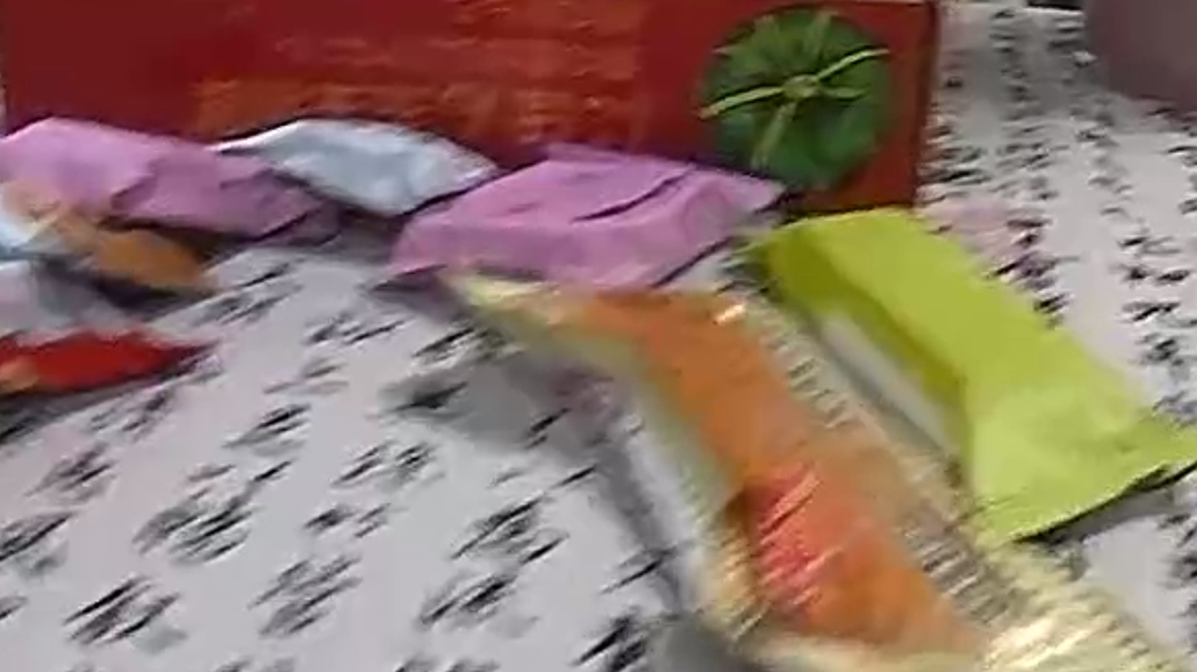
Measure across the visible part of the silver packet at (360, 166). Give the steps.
True size ≈ 6.3 cm
Edge pixels: (250, 136), (459, 193)
Size in pixels = √((459 − 250)² + (193 − 136)²) = 217 px
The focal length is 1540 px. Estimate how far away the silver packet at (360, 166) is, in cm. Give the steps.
Distance = focal length × true size / size in pixels = 1540 × 6.3 / 217 = 44.7 cm
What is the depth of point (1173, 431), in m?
0.312
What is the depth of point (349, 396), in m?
0.352
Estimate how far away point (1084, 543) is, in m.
0.299
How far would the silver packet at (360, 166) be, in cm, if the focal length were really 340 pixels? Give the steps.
Distance = focal length × true size / size in pixels = 340 × 6.3 / 217 = 9.9 cm
